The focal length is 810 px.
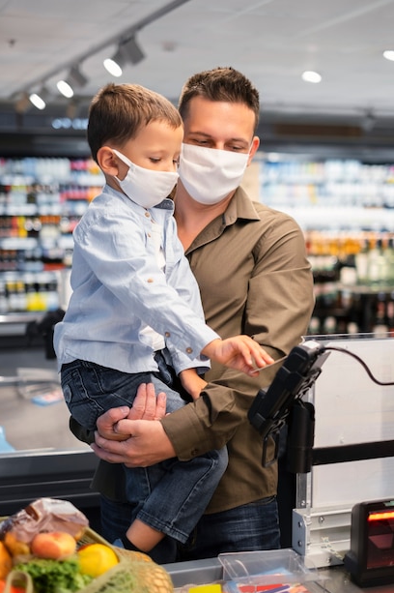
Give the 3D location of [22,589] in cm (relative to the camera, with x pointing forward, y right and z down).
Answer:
(115, -25, 41)

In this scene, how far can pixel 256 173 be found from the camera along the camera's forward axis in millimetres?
11949

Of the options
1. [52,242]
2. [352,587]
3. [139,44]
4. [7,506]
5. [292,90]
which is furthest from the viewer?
[52,242]

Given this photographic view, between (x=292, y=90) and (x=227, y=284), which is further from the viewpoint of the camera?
(x=292, y=90)

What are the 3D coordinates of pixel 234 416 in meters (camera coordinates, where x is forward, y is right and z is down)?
(1.66, 0.08, 0.24)

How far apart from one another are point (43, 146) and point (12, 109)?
0.65 m

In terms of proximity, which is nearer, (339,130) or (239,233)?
(239,233)

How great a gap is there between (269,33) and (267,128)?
193 inches

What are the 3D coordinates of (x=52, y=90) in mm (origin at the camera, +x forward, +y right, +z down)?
(10246, -1823, -2598)

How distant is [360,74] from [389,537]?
8.01 m

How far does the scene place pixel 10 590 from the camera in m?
1.12

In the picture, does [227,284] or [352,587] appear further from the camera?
[227,284]

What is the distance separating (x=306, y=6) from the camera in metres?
6.04

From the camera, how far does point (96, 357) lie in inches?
64.9

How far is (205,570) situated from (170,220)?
74 cm

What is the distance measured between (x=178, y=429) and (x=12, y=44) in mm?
6664

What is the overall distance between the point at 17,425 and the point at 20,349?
7.08m

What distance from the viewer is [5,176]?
37.8 ft

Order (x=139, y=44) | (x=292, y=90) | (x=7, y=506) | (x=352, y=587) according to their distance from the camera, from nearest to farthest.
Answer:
(x=352, y=587), (x=7, y=506), (x=139, y=44), (x=292, y=90)

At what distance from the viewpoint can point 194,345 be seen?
4.88 feet

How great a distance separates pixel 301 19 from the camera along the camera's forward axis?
21.2ft

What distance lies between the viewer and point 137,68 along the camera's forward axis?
341 inches

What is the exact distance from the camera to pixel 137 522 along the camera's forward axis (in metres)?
1.69
